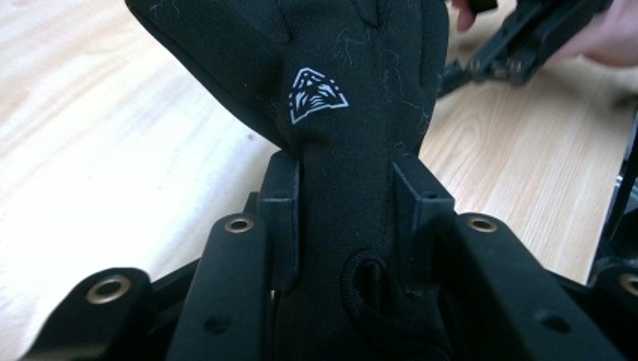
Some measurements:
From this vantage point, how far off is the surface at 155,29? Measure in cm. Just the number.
10.2
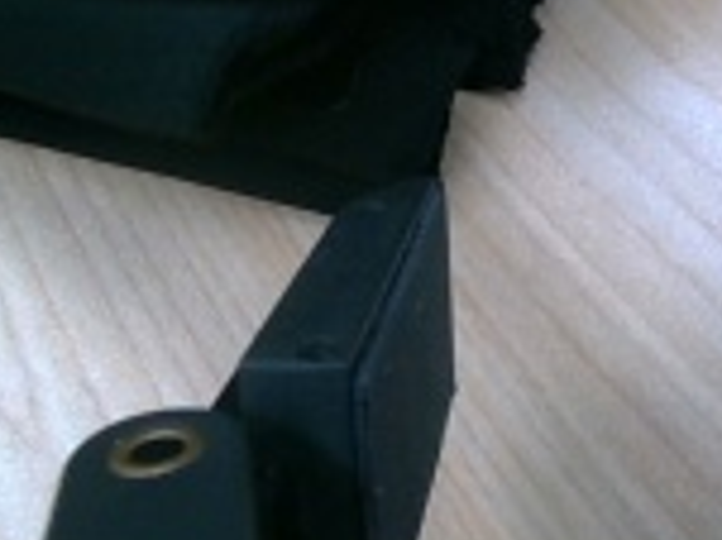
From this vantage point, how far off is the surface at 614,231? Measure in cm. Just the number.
12.9
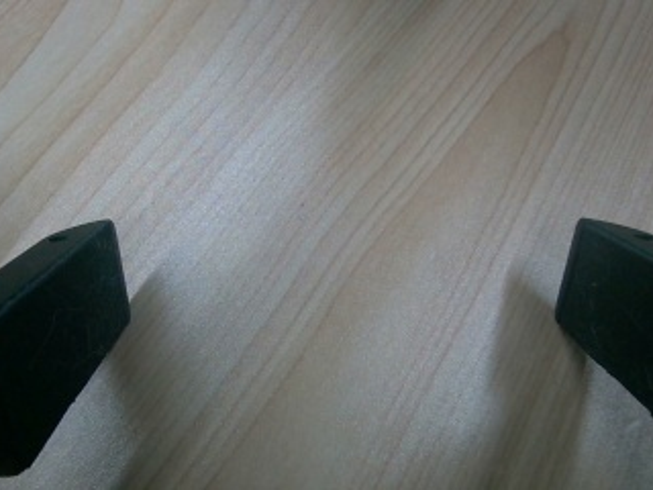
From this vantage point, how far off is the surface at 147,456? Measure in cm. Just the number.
8.4
